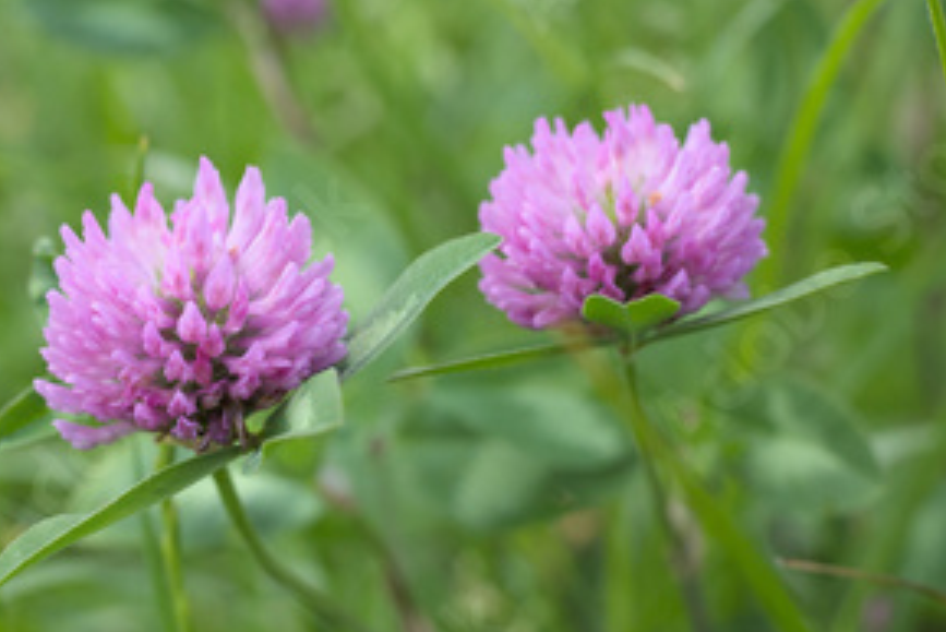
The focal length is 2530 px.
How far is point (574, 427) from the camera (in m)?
0.30
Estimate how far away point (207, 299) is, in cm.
22.4
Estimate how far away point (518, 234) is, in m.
0.23
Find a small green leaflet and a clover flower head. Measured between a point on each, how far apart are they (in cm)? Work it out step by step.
Small green leaflet: at (171, 479), depth ≈ 22.7 cm
Clover flower head: at (188, 316), depth ≈ 22.1 cm
Gap across the image ≈ 1.5 cm
Depth gap = 22.7 - 22.1 = 0.6 cm
Total distance = sqrt(gap across the image^2 + depth gap^2) = sqrt(1.5^2 + 0.6^2) = 1.6 cm
